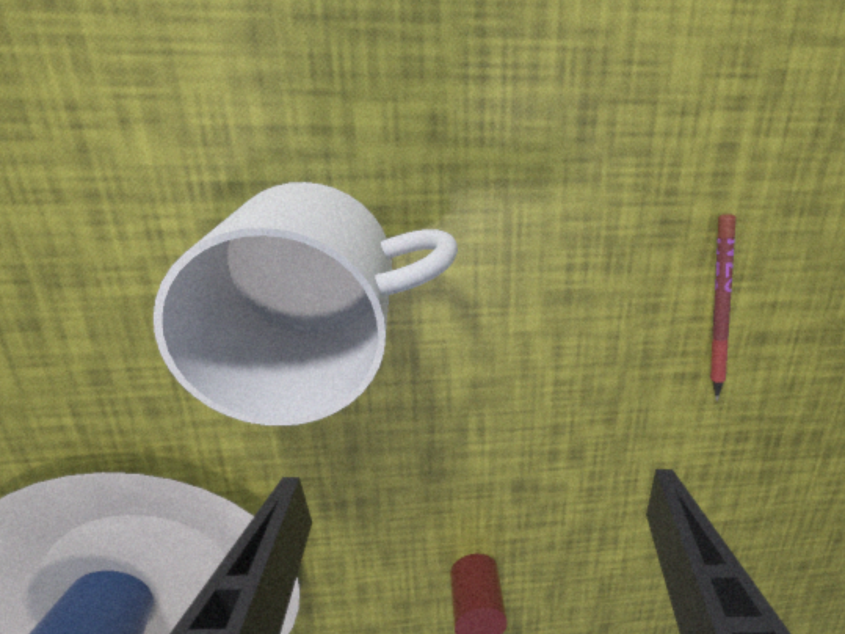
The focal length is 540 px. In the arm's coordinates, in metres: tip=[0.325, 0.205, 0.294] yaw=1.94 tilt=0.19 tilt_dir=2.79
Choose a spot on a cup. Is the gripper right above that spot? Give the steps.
Cup: pixel (87, 630)
Where the gripper would land: (438, 244)
Gap right in the image ≈ -0.217 m
Gap up in the image ≈ -0.206 m
Image right, in the arm's axes = (cos(yaw), sin(yaw)) = (cos(1.94), sin(1.94)) = (-0.361, 0.933)
Image up, in the arm's axes = (-sin(yaw), cos(yaw)) = (-0.933, -0.361)
Move = gap right × image right + gap up × image up = -0.217 × (-0.361, 0.933) + (-0.206) × (-0.933, -0.361) = (0.271, -0.128) m
Target = tip + move = (0.325, 0.205) + (0.271, -0.128) = (0.596, 0.077) m
Length of the move = √(0.271² + (-0.128)²) = 0.300 m
Lined up (within 0.02 m)? 0.300 ≥ 0.02, so no
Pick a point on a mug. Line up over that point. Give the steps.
Mug: pixel (287, 305)
Where the gripper would land: (438, 244)
Gap right in the image ≈ -0.086 m
Gap up in the image ≈ -0.030 m
Image right, in the arm's axes = (cos(yaw), sin(yaw)) = (cos(1.94), sin(1.94)) = (-0.361, 0.933)
Image up, in the arm's axes = (-sin(yaw), cos(yaw)) = (-0.933, -0.361)
Move = gap right × image right + gap up × image up = -0.086 × (-0.361, 0.933) + (-0.030) × (-0.933, -0.361) = (0.059, -0.069) m
Target = tip + move = (0.325, 0.205) + (0.059, -0.069) = (0.384, 0.136) m
Length of the move = √(0.059² + (-0.069)²) = 0.091 m
Lined up to begin with (within 0.02 m)? 0.091 ≥ 0.02, so no
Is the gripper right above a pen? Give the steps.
Pen: pixel (721, 300)
Where the gripper would land: (438, 244)
Gap right in the image ≈ 0.173 m
Gap up in the image ≈ -0.044 m
Image right, in the arm's axes = (cos(yaw), sin(yaw)) = (cos(1.94), sin(1.94)) = (-0.361, 0.933)
Image up, in the arm's axes = (-sin(yaw), cos(yaw)) = (-0.933, -0.361)
Move = gap right × image right + gap up × image up = 0.173 × (-0.361, 0.933) + (-0.044) × (-0.933, -0.361) = (-0.021, 0.177) m
Target = tip + move = (0.325, 0.205) + (-0.021, 0.177) = (0.304, 0.382) m
Length of the move = √((-0.021)² + 0.177²) = 0.178 m
Lined up (within 0.02 m)? 0.178 ≥ 0.02, so no
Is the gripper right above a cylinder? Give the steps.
Cylinder: pixel (477, 600)
Where the gripper would land: (438, 244)
Gap right in the image ≈ 0.012 m
Gap up in the image ≈ -0.241 m
Image right, in the arm's axes = (cos(yaw), sin(yaw)) = (cos(1.94), sin(1.94)) = (-0.361, 0.933)
Image up, in the arm's axes = (-sin(yaw), cos(yaw)) = (-0.933, -0.361)
Move = gap right × image right + gap up × image up = 0.012 × (-0.361, 0.933) + (-0.241) × (-0.933, -0.361) = (0.221, 0.098) m
Target = tip + move = (0.325, 0.205) + (0.221, 0.098) = (0.546, 0.303) m
Length of the move = √(0.221² + 0.098²) = 0.242 m
Lined up (within 0.02 m)? 0.242 ≥ 0.02, so no
